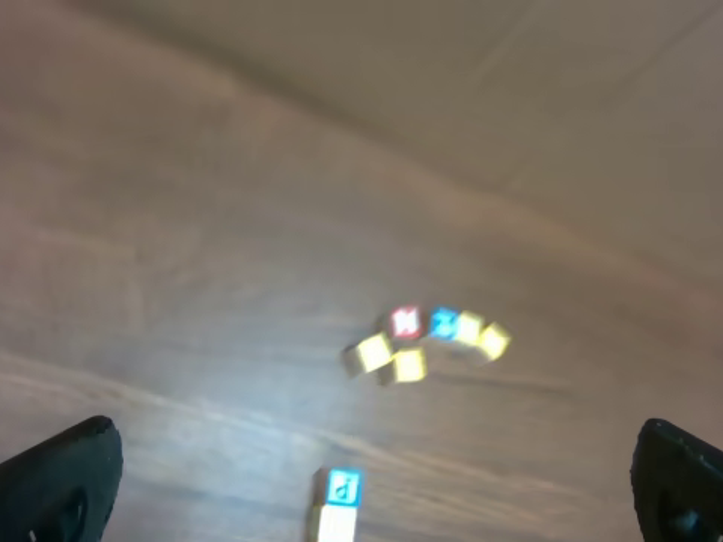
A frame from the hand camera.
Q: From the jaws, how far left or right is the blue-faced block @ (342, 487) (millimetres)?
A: 24 mm left
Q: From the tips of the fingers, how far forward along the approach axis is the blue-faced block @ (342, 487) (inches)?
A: about 9.1 in
